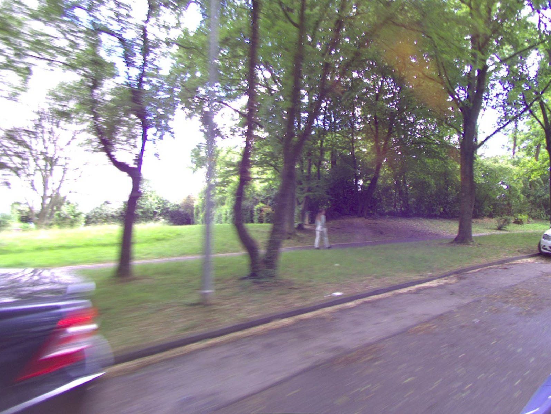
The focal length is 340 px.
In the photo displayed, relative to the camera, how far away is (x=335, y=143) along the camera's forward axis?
25917 millimetres

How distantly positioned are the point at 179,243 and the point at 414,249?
352 inches

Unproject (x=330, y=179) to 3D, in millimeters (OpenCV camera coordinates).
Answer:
(4543, -2146, 27878)

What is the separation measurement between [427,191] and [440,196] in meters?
1.22

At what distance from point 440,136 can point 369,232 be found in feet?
34.7

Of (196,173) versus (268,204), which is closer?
(196,173)

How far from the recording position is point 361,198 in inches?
971

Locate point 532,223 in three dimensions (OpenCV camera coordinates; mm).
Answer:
(23483, 1409, 30426)

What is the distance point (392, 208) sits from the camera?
27792mm

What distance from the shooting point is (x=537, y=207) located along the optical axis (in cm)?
3470

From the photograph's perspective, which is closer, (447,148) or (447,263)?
(447,263)

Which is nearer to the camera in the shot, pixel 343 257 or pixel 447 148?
pixel 343 257

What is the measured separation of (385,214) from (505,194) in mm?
14740

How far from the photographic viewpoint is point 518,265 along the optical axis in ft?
29.0

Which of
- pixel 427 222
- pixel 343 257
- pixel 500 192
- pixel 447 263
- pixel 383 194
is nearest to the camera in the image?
pixel 447 263

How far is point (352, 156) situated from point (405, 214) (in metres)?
6.56

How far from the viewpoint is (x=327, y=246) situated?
14.0 metres

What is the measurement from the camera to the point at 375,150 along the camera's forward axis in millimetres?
26613

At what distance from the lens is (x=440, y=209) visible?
2916 centimetres

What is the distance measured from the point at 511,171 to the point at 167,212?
1646 inches

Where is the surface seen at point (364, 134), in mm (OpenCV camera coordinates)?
(7475, -5853, 28328)

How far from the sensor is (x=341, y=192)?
91.8 feet

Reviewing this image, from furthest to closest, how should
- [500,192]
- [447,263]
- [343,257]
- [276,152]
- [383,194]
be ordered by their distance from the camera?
[500,192], [383,194], [276,152], [343,257], [447,263]
